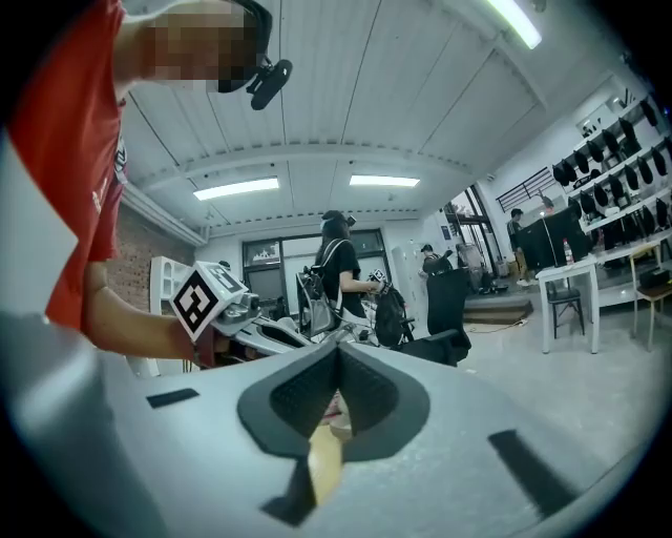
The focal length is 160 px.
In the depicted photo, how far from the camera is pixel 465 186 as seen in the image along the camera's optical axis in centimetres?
291.8

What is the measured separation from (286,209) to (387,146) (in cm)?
242.9

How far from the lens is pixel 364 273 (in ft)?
13.46

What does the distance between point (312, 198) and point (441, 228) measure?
417.0 centimetres

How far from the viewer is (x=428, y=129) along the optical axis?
5.655 ft

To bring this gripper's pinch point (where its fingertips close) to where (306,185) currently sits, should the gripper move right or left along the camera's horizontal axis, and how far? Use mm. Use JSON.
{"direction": "left", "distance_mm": 565}

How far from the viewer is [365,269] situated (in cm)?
412.8

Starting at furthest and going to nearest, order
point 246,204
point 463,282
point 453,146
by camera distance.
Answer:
point 246,204
point 453,146
point 463,282

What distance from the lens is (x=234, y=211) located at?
303.8 centimetres

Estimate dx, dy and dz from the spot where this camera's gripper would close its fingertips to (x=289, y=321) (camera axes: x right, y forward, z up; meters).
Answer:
(-0.806, 2.460, -0.915)

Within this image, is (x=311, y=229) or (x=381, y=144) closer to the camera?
(x=381, y=144)

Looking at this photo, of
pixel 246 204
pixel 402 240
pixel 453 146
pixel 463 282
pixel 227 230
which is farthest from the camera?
pixel 402 240

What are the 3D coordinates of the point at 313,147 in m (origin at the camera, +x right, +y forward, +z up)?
(-0.322, 1.887, 1.615)

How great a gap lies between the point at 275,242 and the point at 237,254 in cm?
100.5

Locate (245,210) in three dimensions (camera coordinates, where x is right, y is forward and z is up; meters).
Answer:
(-2.008, 3.098, 1.182)

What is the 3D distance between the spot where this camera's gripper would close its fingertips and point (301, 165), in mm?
2761

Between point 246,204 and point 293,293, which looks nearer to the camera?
point 246,204

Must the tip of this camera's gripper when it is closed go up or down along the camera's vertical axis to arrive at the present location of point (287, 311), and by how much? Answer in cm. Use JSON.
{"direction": "down", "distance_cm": 108.4}

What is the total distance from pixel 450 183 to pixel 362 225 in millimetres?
2419

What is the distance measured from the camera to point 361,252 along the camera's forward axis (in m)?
4.21

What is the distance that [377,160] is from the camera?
212.4 centimetres

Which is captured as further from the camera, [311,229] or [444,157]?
[311,229]

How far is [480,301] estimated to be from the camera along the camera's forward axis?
243.6 cm

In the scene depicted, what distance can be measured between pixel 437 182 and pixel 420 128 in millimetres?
1600

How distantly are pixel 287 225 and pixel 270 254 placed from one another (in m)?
0.87

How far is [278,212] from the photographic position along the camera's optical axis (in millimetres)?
3473

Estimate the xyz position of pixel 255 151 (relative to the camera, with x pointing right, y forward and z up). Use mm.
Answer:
(-1099, 1745, 1530)
